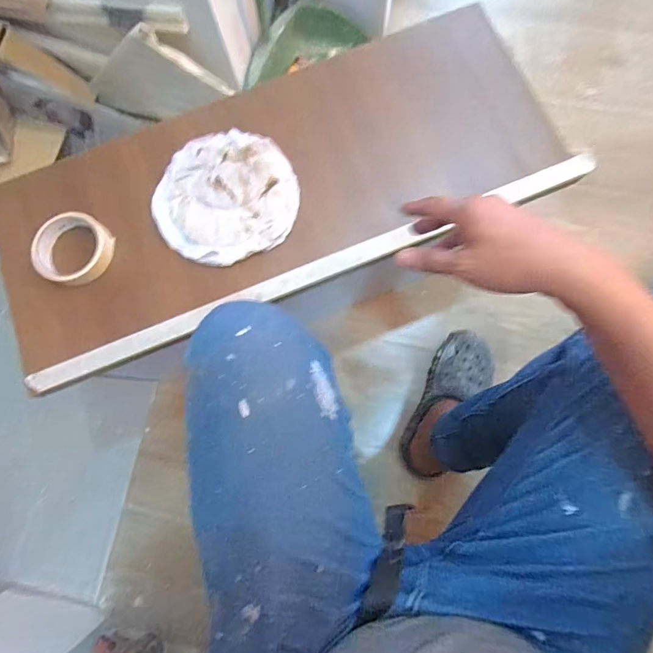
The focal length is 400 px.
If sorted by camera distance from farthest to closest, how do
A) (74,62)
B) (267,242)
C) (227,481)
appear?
(74,62)
(267,242)
(227,481)

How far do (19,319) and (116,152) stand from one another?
25.5 cm

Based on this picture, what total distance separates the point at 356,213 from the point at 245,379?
0.945 ft

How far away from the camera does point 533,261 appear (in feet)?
0.967

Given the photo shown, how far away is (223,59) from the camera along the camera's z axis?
2.473 ft

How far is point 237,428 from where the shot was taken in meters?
0.335

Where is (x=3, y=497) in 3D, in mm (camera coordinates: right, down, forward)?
(-642, 339, 814)

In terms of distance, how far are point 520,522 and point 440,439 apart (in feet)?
0.854

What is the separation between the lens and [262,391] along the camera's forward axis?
0.338 m

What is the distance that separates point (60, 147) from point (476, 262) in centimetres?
76.0

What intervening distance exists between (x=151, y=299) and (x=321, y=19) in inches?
28.96

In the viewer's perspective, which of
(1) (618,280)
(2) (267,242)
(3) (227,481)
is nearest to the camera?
(1) (618,280)

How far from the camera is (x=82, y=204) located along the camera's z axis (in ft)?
1.755

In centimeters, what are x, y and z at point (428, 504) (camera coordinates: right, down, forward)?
(19.8, 34.5, 79.9)

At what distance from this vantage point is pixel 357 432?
2.565ft

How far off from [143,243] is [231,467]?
0.333m

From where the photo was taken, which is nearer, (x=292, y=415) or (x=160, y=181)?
(x=292, y=415)

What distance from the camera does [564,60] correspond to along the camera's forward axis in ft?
2.813

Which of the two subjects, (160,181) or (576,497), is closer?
(576,497)

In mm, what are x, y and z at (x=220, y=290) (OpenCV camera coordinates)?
(-134, -46, 509)

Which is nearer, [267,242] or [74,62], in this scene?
[267,242]

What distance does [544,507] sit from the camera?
0.377 metres

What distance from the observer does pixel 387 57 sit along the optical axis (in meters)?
0.552
